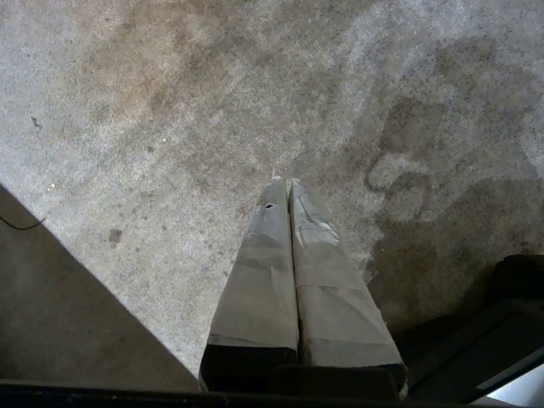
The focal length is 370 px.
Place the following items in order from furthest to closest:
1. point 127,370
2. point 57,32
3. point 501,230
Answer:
1. point 127,370
2. point 501,230
3. point 57,32

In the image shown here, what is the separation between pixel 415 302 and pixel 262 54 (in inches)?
16.03

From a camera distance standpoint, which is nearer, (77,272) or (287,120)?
(287,120)

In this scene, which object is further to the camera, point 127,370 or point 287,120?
point 127,370

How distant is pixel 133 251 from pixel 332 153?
317 mm

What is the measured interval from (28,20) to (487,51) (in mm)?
597

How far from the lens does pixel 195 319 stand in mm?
545

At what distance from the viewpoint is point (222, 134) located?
49.6 cm

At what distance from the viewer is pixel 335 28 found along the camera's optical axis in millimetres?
473

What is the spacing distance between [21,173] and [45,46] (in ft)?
0.589

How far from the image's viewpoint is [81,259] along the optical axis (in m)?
0.529

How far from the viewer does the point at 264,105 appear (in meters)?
0.489

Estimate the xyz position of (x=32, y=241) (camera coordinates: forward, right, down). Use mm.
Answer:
(525, -358, 56)

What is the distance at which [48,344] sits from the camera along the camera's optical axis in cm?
55.4

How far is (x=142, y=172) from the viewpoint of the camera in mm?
505

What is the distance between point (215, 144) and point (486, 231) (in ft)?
1.288

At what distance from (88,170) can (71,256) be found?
13.4 centimetres

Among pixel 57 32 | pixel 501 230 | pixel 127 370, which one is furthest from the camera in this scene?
pixel 127 370

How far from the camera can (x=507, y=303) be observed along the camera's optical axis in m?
0.358

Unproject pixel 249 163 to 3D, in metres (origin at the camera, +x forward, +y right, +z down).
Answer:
(0.503, -0.032, -0.055)

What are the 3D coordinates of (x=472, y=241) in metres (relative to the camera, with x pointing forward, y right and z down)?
(0.523, 0.279, 0.052)

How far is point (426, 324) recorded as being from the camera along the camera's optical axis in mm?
545

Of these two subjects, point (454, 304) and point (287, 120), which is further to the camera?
point (454, 304)
